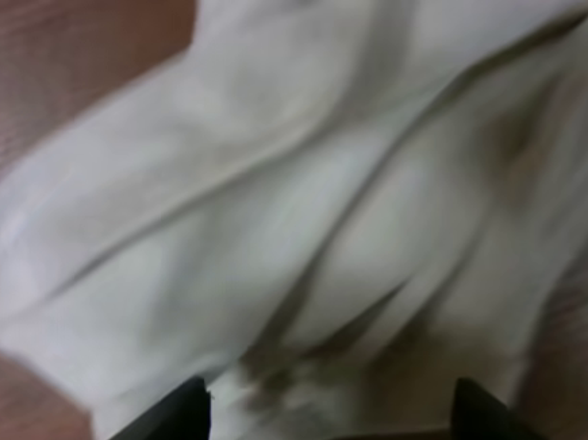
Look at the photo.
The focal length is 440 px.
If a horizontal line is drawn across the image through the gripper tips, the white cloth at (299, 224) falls above it.
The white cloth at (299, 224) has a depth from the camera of 11.0 cm.
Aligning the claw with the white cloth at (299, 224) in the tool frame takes 0.8 cm left and 2.8 cm up.
